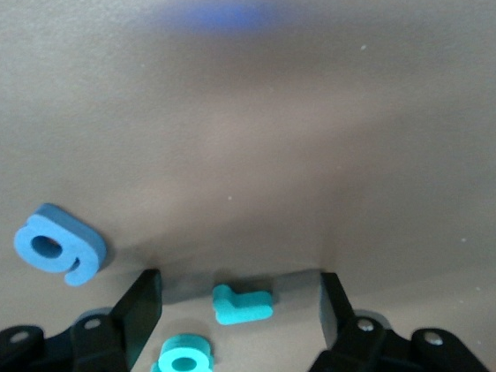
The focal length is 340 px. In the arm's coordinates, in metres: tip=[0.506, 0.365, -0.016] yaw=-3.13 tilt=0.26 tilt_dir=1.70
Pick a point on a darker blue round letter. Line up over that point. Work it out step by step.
Darker blue round letter: pixel (57, 244)
Going straight down, the gripper lands at: (242, 285)
Error right in the picture ≈ -0.074 m
Error up in the picture ≈ 0.034 m
Picture right, in the arm's axes = (cos(yaw), sin(yaw)) = (cos(-3.13), sin(-3.13)) = (-1.000, -0.012)
Picture up, in the arm's axes = (-sin(yaw), cos(yaw)) = (0.012, -1.000)
Move = error right · picture right + error up · picture up = -0.074 · (-1.000, -0.012) + 0.034 · (0.012, -1.000) = (0.074, -0.033) m
Target = tip + move = (0.506, 0.365) + (0.074, -0.033) = (0.580, 0.332) m
Length of the move = √(0.074² + (-0.033)²) = 0.081 m
Lined up to begin with (within 0.02 m)? 0.081 ≥ 0.02, so no
